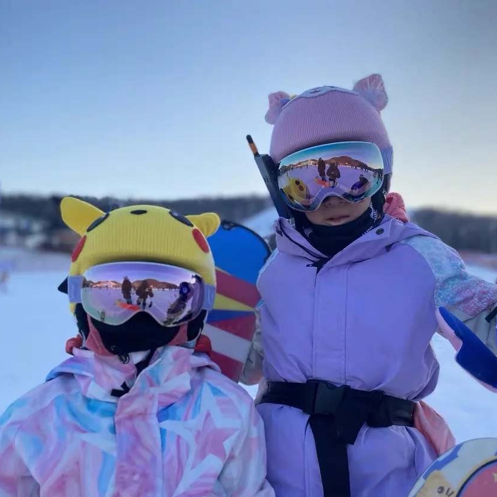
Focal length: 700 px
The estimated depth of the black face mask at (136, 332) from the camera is 110.2 centimetres.
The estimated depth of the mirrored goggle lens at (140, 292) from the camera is 108.9 centimetres.
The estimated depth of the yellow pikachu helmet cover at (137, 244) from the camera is 111.3 centimetres.
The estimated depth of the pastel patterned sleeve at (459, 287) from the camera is 116.9 centimetres.
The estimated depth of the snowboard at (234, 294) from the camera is 142.3 centimetres.
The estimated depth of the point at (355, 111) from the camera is 130.0 centimetres.
